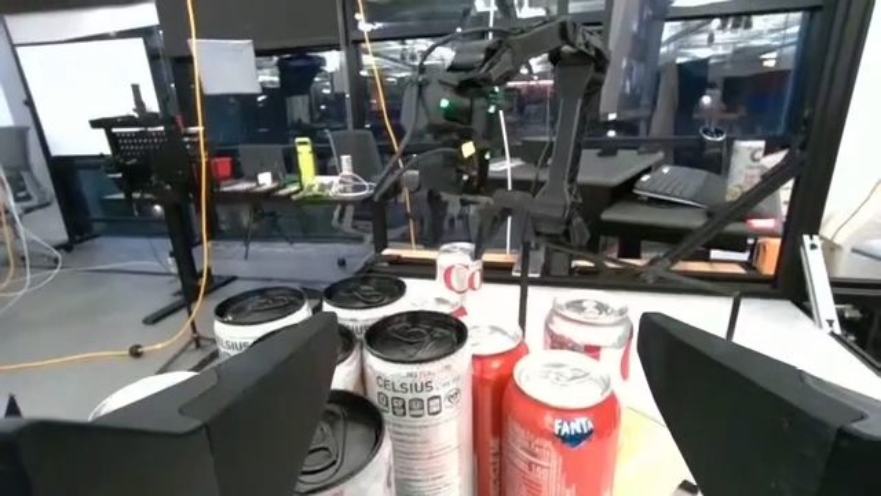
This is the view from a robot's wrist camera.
What's the approach distance from the fingertips to the silver can located at (417, 352)? Measure in centimetres.
Answer:
~9.3 centimeters
Shift the hand to face the silver can located at (417, 352): how much over and up or down? Measure in centimetres.
Answer:
2.4 centimeters left; 6.6 centimeters down
What is the fingertip distance to the red can located at (560, 401)? Measure in centimetres.
Answer:
~14.4 centimeters
